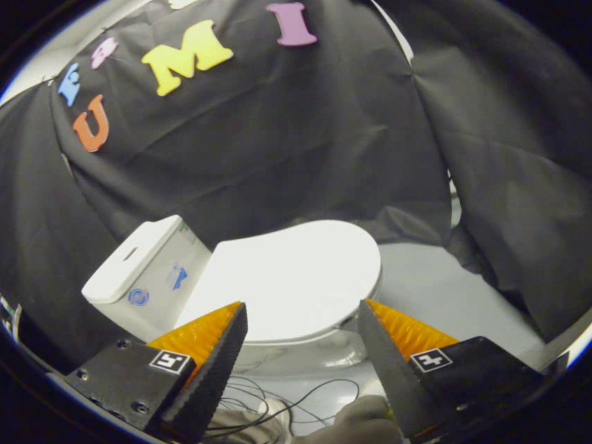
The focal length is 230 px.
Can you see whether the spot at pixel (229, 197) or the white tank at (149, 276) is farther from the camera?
The spot at pixel (229, 197).
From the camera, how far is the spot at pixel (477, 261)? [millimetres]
665 millimeters.
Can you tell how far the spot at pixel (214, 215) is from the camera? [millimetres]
1159 millimeters.
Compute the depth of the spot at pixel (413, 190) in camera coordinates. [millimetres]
895 millimeters.
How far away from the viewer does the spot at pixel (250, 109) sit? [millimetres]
819 millimeters.
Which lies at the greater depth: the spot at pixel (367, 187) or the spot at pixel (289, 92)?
The spot at pixel (367, 187).
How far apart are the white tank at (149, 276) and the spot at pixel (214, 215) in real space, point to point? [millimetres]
754 millimeters.
